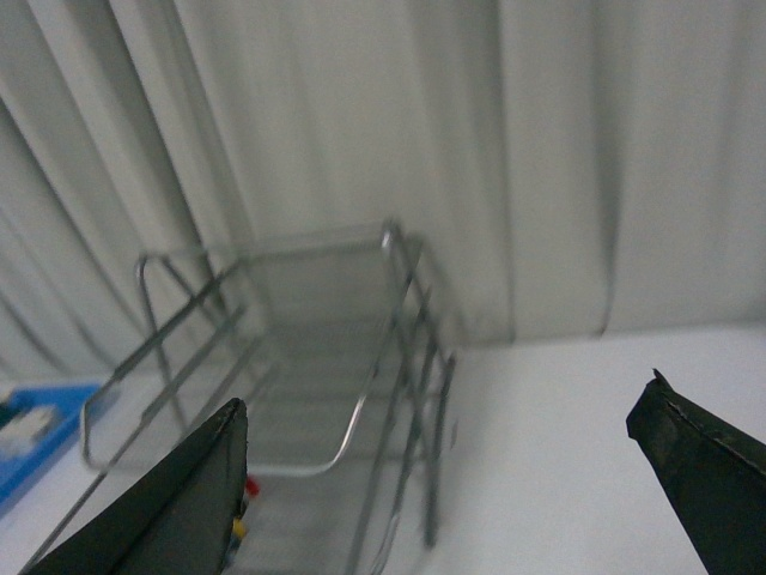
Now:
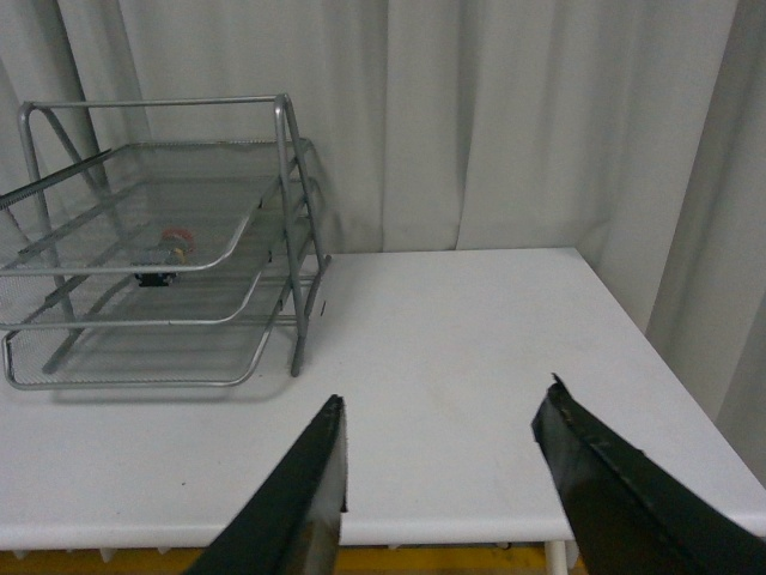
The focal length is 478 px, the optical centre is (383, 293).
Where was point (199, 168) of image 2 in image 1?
[307, 280]
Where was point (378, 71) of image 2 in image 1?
[493, 155]
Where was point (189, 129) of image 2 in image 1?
[293, 245]
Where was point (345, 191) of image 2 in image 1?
[465, 286]
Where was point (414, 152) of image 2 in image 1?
[545, 237]
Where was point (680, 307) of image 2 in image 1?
out of view
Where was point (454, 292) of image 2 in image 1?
[613, 405]
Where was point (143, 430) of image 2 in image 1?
out of view
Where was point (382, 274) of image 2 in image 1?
[518, 379]
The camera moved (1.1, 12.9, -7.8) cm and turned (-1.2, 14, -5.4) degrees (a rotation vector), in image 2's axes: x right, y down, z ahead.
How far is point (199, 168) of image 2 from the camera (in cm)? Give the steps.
In image 1: (307, 280)
Lens distortion: small
With the camera's turn undone = (307, 280) rotated by (1.2, -14, 5.4) degrees = (182, 255)
Shift in y = 255 - 168 = 87 px
Pixels from centre = 255 - 293 = -38 px
Depth = (focal length * move down - pixels from centre * move ahead) / shift = (478 * 12.9 - (-38) * (-7.8)) / 87 = (6166.2 - 296.4) / 87 = 5869.8 / 87 = 67.5 cm
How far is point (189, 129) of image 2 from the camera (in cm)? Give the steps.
In image 1: (293, 245)
Lens distortion: small
With the camera's turn undone = (293, 245) rotated by (1.2, -14, 5.4) degrees = (169, 216)
Shift in y = 216 - 129 = 87 px
Pixels from centre = 216 - 293 = -77 px
Depth = (focal length * move down - pixels from centre * move ahead) / shift = (478 * 12.9 - (-77) * (-7.8)) / 87 = (6166.2 - 600.6) / 87 = 5565.6 / 87 = 64.0 cm
